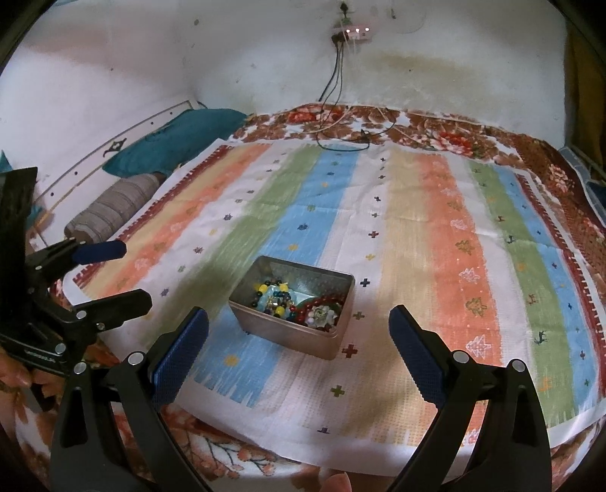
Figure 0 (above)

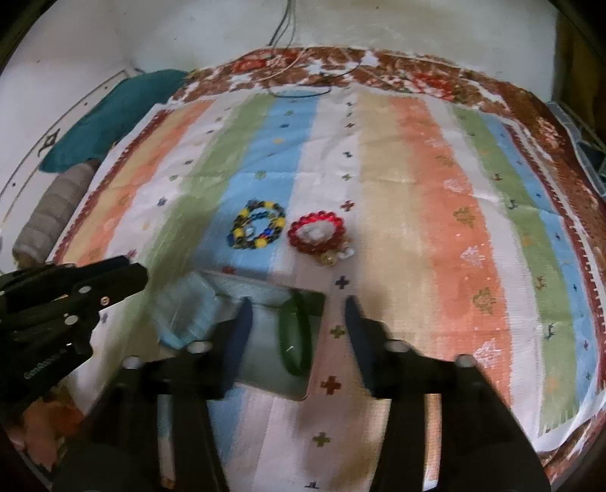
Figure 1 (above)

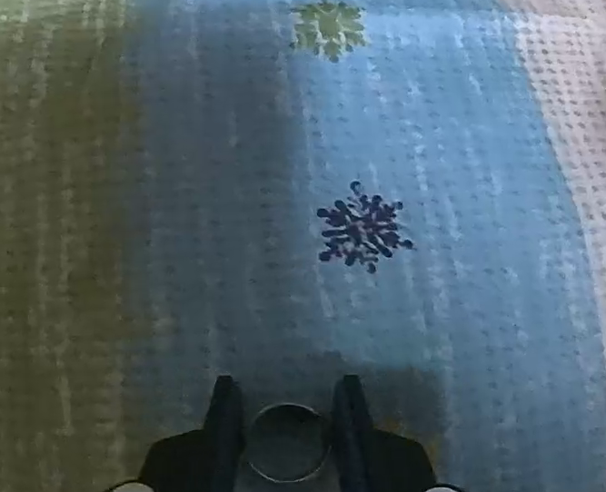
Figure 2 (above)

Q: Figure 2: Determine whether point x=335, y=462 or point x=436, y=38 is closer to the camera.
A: point x=335, y=462
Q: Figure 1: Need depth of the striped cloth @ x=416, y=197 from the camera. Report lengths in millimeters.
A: approx. 319mm
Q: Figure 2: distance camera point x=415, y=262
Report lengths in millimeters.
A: approx. 134mm
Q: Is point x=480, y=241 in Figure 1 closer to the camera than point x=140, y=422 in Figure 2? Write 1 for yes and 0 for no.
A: 0
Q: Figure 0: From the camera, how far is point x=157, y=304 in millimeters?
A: approx. 350mm
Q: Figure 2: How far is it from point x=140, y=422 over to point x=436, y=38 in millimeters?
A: approx. 130mm
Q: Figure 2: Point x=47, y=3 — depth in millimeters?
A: approx. 148mm
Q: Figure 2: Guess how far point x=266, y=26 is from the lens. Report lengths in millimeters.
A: approx. 149mm
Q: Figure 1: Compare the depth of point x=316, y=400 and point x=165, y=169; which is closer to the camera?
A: point x=316, y=400
